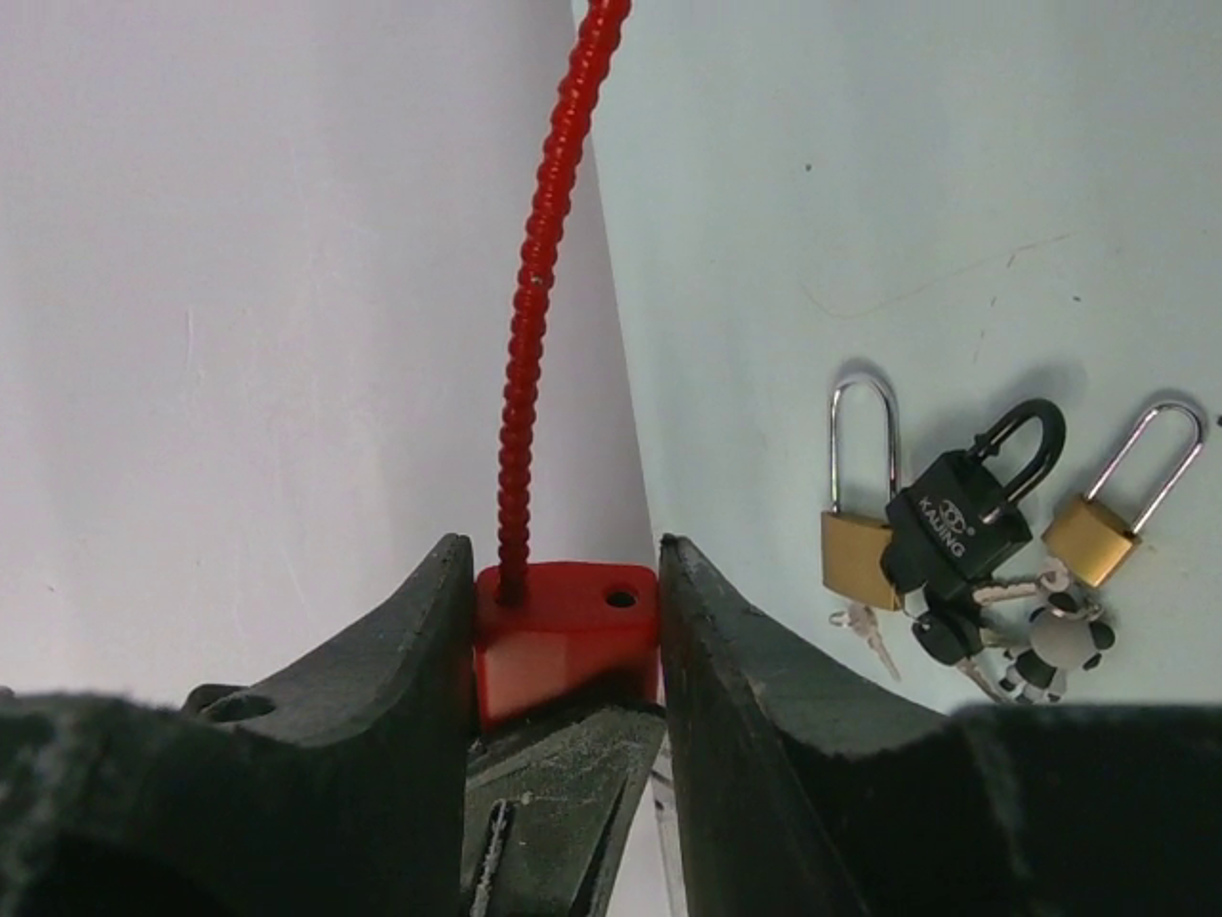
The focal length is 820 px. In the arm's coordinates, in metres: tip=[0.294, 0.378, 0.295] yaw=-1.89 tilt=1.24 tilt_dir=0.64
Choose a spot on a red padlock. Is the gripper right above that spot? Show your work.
Red padlock: at (577, 635)
Going straight down, the gripper lands at: (572, 556)
Gap right in the picture ≈ 0.014 m
Gap up in the picture ≈ -0.008 m
Picture right, in the arm's axes = (cos(yaw), sin(yaw)) = (cos(-1.89), sin(-1.89)) = (-0.314, -0.949)
Picture up, in the arm's axes = (-sin(yaw), cos(yaw)) = (0.949, -0.314)
Move = gap right × picture right + gap up × picture up = 0.014 × (-0.314, -0.949) + (-0.008) × (0.949, -0.314) = (-0.012, -0.011) m
New position = tip + move = (0.294, 0.378) + (-0.012, -0.011) = (0.282, 0.367) m
Distance to move = √((-0.012)² + (-0.011)²) = 0.016 m
Lined up (within 0.02 m)? 0.016 < 0.02, so yes
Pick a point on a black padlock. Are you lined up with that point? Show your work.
Black padlock: at (959, 526)
Going straight down, the gripper lands at: (572, 556)
Gap right in the picture ≈ -0.126 m, ignoring height (the point only appears right of the landing spot because of the viewpoint)
Gap up in the picture ≈ -0.081 m, ignoring height (the point only appears above the landing spot because of the viewpoint)
Picture right, in the arm's axes = (cos(yaw), sin(yaw)) = (cos(-1.89), sin(-1.89)) = (-0.314, -0.949)
Picture up, in the arm's axes = (-sin(yaw), cos(yaw)) = (0.949, -0.314)
Move = gap right × picture right + gap up × picture up = -0.126 × (-0.314, -0.949) + (-0.081) × (0.949, -0.314) = (-0.037, 0.145) m
New position = tip + move = (0.294, 0.378) + (-0.037, 0.145) = (0.257, 0.523) m
Distance to move = √((-0.037)² + 0.145²) = 0.150 m
Lined up (within 0.02 m)? 0.150 ≥ 0.02, so no
